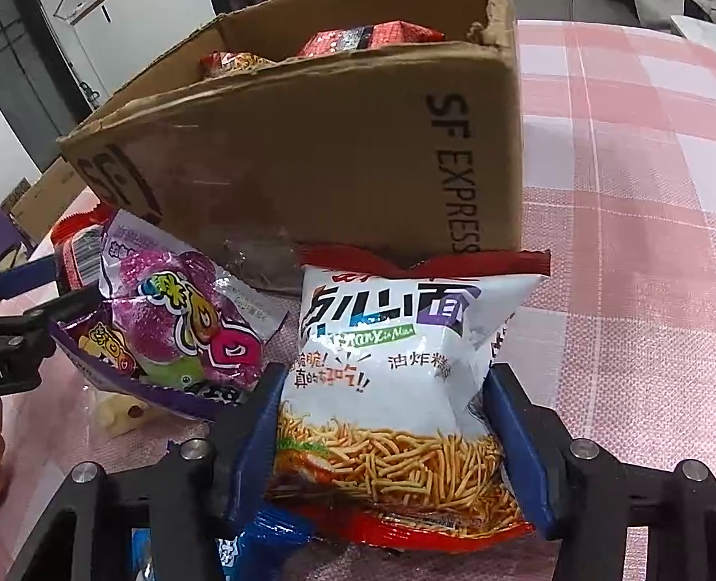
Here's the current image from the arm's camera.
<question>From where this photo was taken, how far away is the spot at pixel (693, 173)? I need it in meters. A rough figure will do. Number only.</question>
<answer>0.17</answer>
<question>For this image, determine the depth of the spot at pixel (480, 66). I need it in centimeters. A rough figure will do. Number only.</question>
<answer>7</answer>
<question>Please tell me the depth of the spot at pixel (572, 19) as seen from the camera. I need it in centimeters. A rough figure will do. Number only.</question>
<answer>94</answer>
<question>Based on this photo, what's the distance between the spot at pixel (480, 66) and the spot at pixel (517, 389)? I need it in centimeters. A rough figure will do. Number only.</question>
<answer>8</answer>
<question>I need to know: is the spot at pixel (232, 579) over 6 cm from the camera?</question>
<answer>yes</answer>
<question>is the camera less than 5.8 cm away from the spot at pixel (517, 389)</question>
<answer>no</answer>
